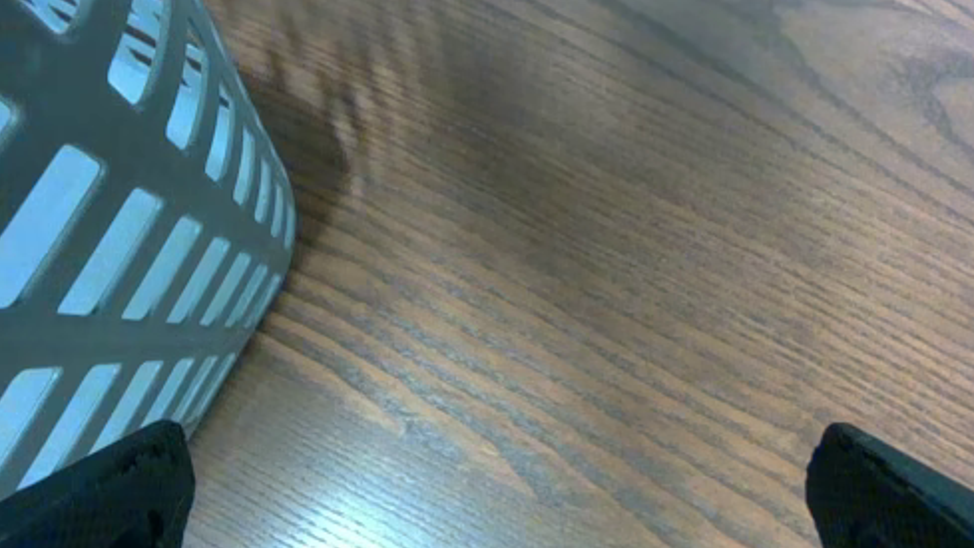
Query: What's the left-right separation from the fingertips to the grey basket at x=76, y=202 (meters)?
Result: Should be 0.064 m to the left.
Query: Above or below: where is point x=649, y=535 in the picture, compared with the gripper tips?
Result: Point x=649, y=535 appears below the gripper tips in the picture.
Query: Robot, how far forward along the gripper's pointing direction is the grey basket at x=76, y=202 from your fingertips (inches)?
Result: 0.8 in in the pointing direction.
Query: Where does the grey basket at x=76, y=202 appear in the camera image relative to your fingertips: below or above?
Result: In the camera image, the grey basket at x=76, y=202 is above the fingertips.
